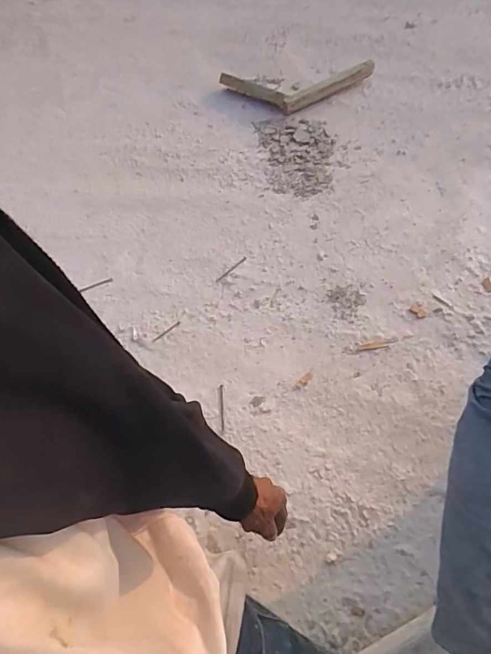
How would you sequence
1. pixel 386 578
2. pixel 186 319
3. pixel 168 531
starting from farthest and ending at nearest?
pixel 186 319 > pixel 386 578 > pixel 168 531

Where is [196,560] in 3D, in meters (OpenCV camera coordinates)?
(-0.043, 0.206, 0.390)

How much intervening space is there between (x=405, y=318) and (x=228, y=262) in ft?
1.53

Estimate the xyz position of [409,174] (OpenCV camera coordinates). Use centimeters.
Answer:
(48.6, -45.4, 129.9)

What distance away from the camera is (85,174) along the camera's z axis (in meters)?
1.58

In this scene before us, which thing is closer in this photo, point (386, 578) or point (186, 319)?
point (386, 578)

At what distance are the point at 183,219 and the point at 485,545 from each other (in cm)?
109.4

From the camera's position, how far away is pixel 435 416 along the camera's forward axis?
87.1 centimetres

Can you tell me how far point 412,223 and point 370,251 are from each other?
16.6 centimetres

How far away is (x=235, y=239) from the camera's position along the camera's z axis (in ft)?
3.98

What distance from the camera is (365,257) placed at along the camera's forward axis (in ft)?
3.68

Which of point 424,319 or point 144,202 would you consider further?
point 144,202

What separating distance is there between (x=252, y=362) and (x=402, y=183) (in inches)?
28.69

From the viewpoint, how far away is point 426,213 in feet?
3.94

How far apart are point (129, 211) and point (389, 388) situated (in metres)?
0.91

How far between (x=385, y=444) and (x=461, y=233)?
633 mm

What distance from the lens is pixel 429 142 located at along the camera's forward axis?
4.518ft

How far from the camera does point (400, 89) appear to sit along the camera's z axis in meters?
1.58

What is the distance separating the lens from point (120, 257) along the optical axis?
1.22m

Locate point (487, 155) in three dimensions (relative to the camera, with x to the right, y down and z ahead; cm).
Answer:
(72.8, -51.7, 131.9)

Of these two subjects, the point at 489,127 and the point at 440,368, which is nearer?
the point at 440,368

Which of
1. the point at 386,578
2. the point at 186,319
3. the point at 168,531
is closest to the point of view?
the point at 168,531

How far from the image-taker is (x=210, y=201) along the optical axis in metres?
1.31
